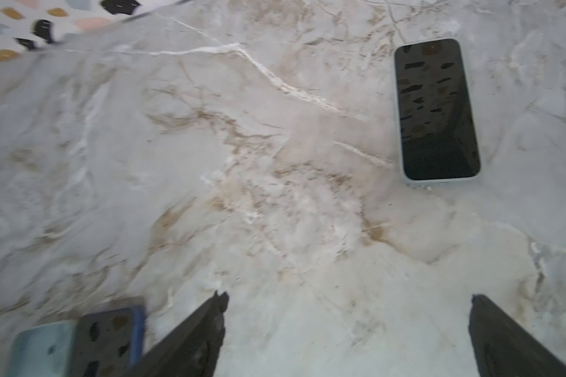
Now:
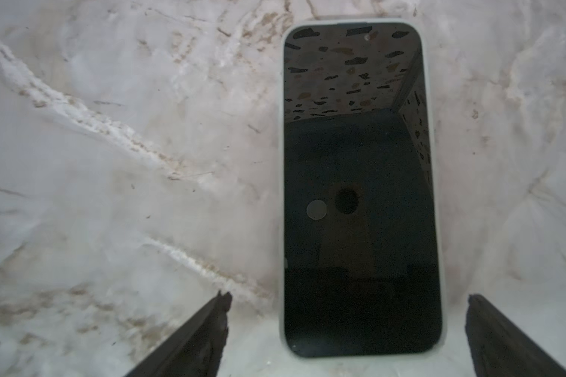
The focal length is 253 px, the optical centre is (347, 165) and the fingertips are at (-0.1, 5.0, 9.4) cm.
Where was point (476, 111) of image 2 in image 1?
[493, 75]
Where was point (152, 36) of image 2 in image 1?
[330, 61]
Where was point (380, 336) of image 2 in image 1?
[450, 171]
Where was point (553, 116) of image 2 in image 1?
[538, 73]
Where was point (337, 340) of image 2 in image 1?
[429, 174]
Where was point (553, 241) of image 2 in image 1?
[543, 131]
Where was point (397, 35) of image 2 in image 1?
[447, 48]
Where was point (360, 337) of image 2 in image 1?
[440, 172]
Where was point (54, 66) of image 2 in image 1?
[290, 77]
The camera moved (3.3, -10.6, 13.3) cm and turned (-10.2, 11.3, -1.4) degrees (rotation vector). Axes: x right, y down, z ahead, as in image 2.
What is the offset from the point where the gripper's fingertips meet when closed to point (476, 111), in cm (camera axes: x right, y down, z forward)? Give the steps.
In image 1: (493, 75)
Lens distortion: small, but non-square pixels can throw off triangulation
Depth by eye: about 13.5 cm
Right of the camera: about 6.9 cm
Down from the camera: about -2.7 cm
From the fingertips = (right, down, depth) - fingertips = (6.9, -2.7, 13.5) - (-0.1, 5.0, 9.4) = (7.0, -7.7, 4.1) cm
Between the fingers? no
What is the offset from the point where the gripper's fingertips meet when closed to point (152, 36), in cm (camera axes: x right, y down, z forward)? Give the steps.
In image 1: (330, 61)
Lens distortion: small
With the camera's turn undone = (330, 61) rotated by (10.2, -11.3, 1.4) degrees = (278, -3)
Shift in x = 278 - 152 = 126 px
Pixels from centre = 278 - 347 = -69 px
Depth = (focal length * move right - pixels from centre * move ahead) / shift = (253 * 3.3 - (-69) * 13.3) / 126 = (834.9 - (-917.7)) / 126 = 1752.6 / 126 = 13.9 cm
Right of the camera: about -10.8 cm
Down from the camera: about -6.7 cm
From the fingertips = (right, down, depth) - fingertips = (-10.8, -6.7, 13.9) - (-0.1, 5.0, 9.4) = (-10.7, -11.7, 4.5) cm
Between the fingers? no
